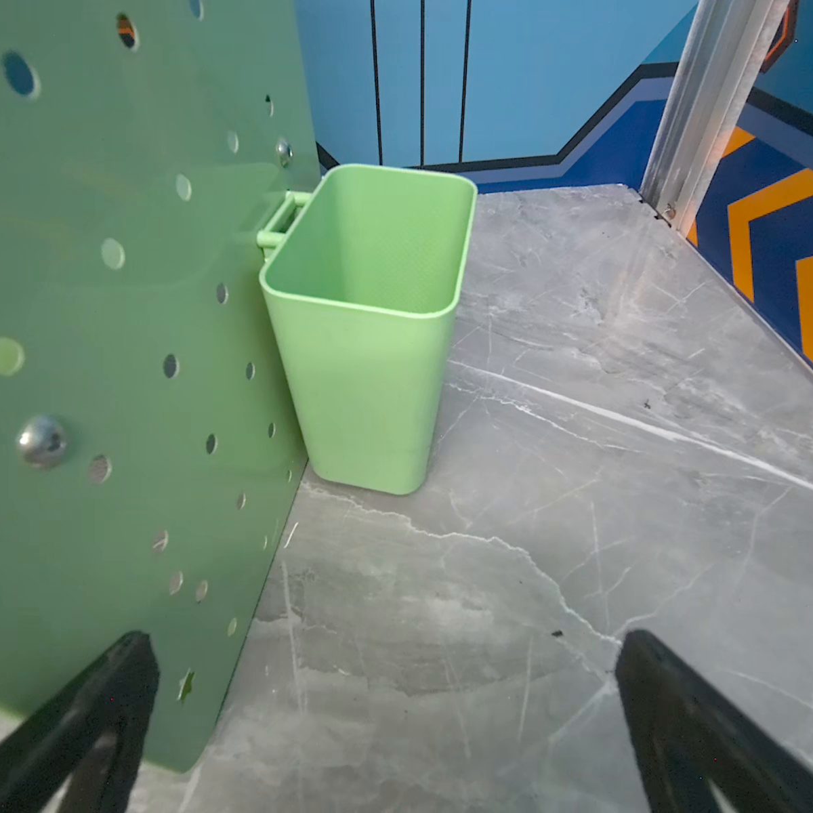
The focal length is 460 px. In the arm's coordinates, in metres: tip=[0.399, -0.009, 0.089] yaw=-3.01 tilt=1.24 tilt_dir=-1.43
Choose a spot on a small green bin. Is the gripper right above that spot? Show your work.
Small green bin: pixel (369, 330)
Spot straight below the gripper: (397, 735)
Error right in the picture ≈ -0.004 m
Error up in the picture ≈ 0.075 m
Picture right, in the arm's axes = (cos(yaw), sin(yaw)) = (cos(-3.01), sin(-3.01)) = (-0.991, -0.131)
Picture up, in the arm's axes = (-sin(yaw), cos(yaw)) = (0.131, -0.991)
Move = error right * picture right + error up * picture up = -0.004 * (-0.991, -0.131) + 0.075 * (0.131, -0.991) = (0.014, -0.074) m
Target = tip + move = (0.399, -0.009) + (0.014, -0.074) = (0.413, -0.083) m
Length of the move = sqrt(0.014^2 + (-0.074)^2) = 0.075 m
Lined up (within 0.02 m)? 0.075 >= 0.02, so no
